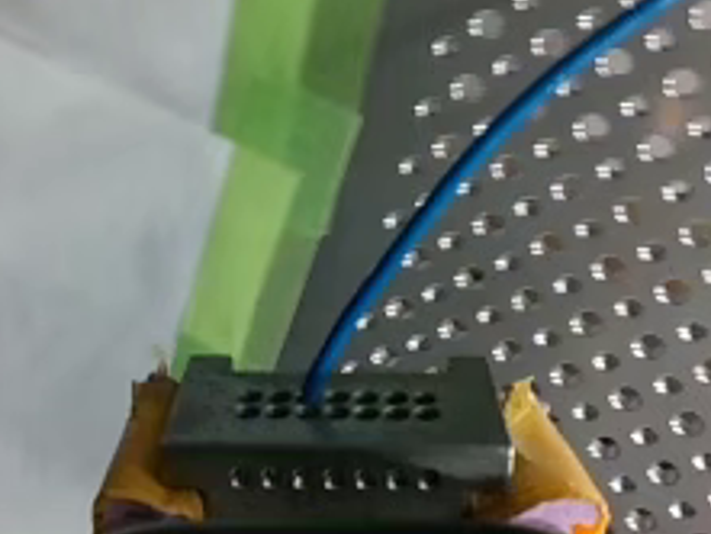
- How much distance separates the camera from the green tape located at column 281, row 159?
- The camera is 33.6cm from the green tape located at column 281, row 159.
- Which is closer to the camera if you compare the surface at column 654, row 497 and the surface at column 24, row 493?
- That would be the surface at column 654, row 497.
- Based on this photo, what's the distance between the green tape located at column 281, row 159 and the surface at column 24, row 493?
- About 21.1cm, straight-line.
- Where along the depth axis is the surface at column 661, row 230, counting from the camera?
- The surface at column 661, row 230 sits about 30.2cm away.
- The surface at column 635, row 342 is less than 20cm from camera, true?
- no
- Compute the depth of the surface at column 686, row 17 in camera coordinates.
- Looks like 28.2cm.
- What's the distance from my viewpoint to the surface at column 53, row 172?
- The camera is 37.4cm from the surface at column 53, row 172.
